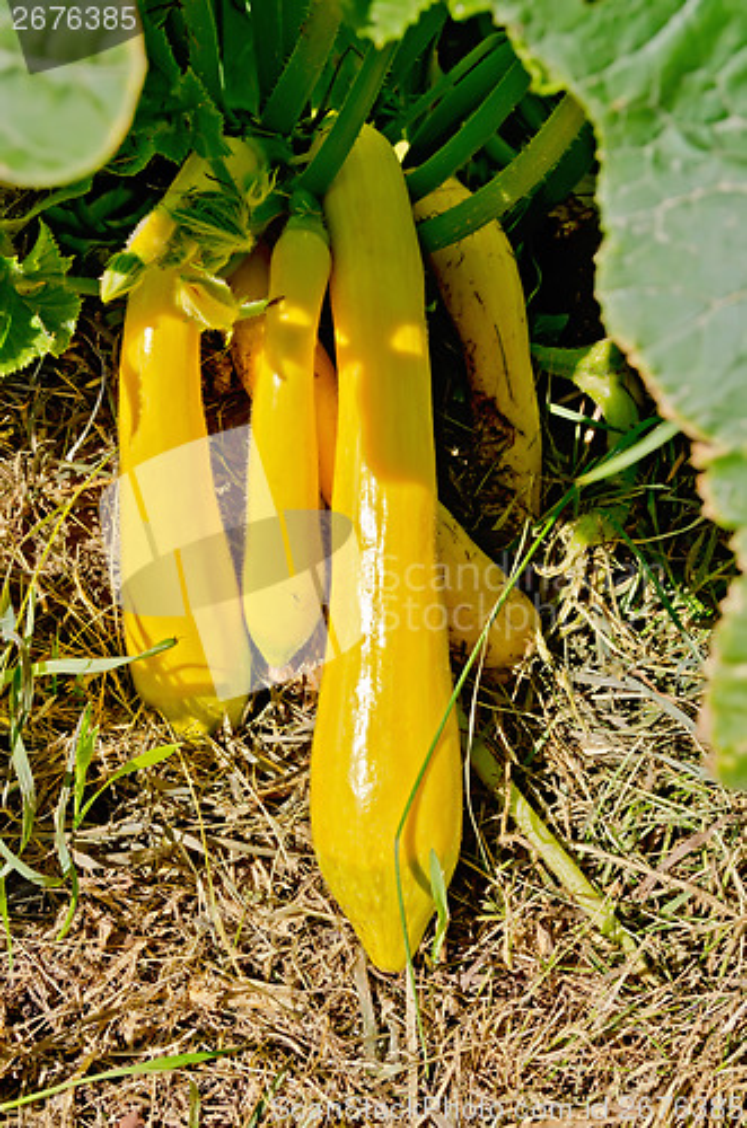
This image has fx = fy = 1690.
depth of the green grass blade at (630, 454) about 60.5 centimeters
Depth check: which is nearer the camera, the long yellow squash at (387, 580) or pixel (89, 14)? pixel (89, 14)
What's the distance from my viewpoint to the plant stalk at (348, 120)? about 61.1 centimeters
Find the depth of pixel (206, 671). about 66.2 centimeters
Please verify whether the lens is less than 50 centimeters from pixel (626, 799). no
quick q: pixel (642, 339) under 30 centimeters from the cam? no
Checking: how far is pixel (626, 799) from the plant stalk at (348, 120)? about 28.9 centimeters
